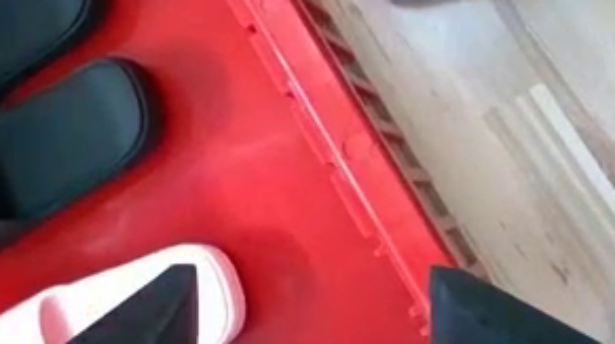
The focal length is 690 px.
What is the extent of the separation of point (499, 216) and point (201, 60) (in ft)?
0.763

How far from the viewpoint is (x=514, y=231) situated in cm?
42.2

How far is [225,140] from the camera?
48.6 centimetres

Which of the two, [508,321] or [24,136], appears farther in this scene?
[24,136]

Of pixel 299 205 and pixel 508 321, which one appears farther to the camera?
pixel 299 205

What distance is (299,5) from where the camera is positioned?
0.260 m

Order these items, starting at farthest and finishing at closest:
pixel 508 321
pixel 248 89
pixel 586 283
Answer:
pixel 248 89, pixel 586 283, pixel 508 321

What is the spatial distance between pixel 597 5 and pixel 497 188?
0.400ft

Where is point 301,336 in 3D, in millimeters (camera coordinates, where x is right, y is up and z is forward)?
(-5, -111, 459)

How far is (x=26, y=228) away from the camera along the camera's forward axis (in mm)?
520

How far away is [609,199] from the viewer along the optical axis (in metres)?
0.406

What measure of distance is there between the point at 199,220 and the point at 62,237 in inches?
4.86

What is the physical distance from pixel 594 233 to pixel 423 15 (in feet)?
0.554

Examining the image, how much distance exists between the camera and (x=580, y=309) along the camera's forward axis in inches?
16.03

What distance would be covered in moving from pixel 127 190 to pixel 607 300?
13.06 inches

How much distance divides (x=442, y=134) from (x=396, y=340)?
0.441ft

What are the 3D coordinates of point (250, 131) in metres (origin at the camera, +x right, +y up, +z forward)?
(-0.041, 0.028, 0.480)

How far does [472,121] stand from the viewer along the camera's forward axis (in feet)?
1.422

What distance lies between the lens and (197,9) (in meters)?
0.498

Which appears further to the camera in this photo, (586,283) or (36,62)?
(36,62)

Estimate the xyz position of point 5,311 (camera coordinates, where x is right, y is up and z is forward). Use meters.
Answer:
(-0.248, -0.115, 0.543)

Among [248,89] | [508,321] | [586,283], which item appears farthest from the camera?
[248,89]

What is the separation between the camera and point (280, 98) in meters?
0.474
